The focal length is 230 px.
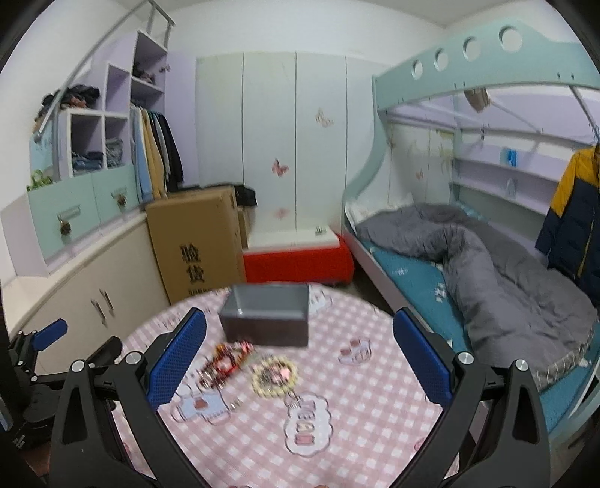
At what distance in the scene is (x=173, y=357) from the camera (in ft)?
0.242

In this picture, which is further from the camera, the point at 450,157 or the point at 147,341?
the point at 450,157

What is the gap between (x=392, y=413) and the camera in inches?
8.90

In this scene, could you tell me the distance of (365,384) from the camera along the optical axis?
28.0 centimetres

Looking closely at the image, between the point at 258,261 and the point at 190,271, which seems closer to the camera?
the point at 190,271

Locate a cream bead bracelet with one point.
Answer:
[275, 376]

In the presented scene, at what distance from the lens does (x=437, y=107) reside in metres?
1.185

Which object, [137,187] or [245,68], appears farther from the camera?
[245,68]

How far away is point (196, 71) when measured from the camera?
4.129 ft

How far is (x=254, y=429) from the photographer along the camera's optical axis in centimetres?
21.9

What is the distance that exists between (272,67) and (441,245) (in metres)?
1.649

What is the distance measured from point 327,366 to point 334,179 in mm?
1595

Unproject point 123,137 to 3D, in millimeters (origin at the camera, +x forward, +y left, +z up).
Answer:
(896, 969, 589)

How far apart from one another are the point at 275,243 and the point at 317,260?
0.314m

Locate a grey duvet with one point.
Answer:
(499, 270)

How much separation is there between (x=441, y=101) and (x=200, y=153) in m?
2.133

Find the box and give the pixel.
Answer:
(267, 314)

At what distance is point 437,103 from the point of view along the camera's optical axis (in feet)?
4.978

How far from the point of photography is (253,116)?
148.3cm

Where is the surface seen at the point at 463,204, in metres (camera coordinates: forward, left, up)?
(1.780, -1.558, 0.379)
